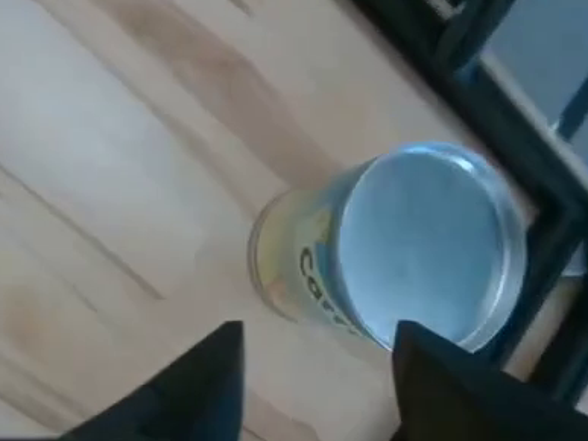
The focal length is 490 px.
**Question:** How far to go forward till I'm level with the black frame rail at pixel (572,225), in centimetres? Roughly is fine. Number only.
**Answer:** 17

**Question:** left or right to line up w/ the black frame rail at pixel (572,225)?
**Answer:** right

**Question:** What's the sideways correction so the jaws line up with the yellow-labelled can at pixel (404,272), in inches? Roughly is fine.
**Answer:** 1 to the right

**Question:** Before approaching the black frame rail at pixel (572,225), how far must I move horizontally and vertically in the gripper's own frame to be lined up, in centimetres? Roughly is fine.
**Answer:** 16 to the right and 2 down

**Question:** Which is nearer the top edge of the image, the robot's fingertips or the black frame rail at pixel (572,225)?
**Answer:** the black frame rail at pixel (572,225)

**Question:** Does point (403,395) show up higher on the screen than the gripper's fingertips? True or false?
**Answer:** false

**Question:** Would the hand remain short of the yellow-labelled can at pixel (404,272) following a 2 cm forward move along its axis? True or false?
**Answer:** true

